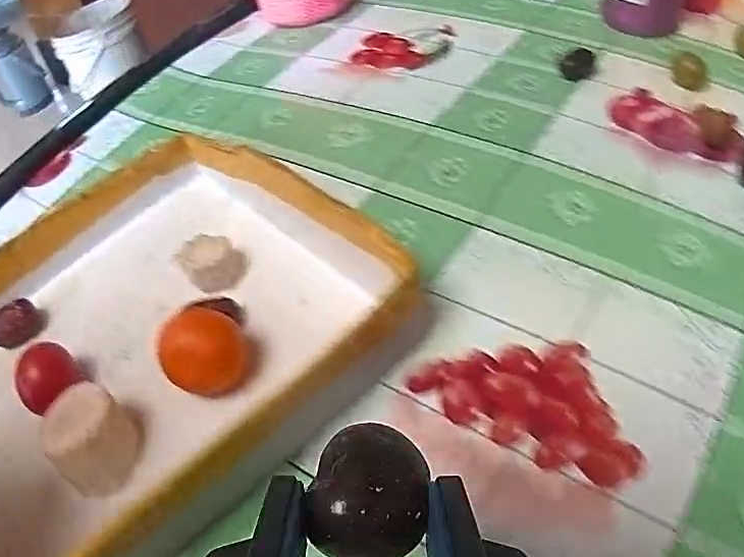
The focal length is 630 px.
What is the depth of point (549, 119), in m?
0.332
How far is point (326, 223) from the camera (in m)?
0.260
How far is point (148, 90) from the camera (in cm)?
42.9
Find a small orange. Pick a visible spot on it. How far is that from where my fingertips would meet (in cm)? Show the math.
Where the fingertips would meet: pixel (362, 505), depth: about 12.9 cm
Small orange: pixel (201, 348), depth: about 23.4 cm
Ahead = object depth - fingertip depth = 23.4 - 12.9 = 10.5 cm
Right of the fingertips: about -6.1 cm
Down from the fingertips: about -3.0 cm
Distance = sqrt(ahead^2 + right^2 + down^2) = sqrt(10.5^2 + (-6.1)^2 + (-3.0)^2) = 12.5 cm
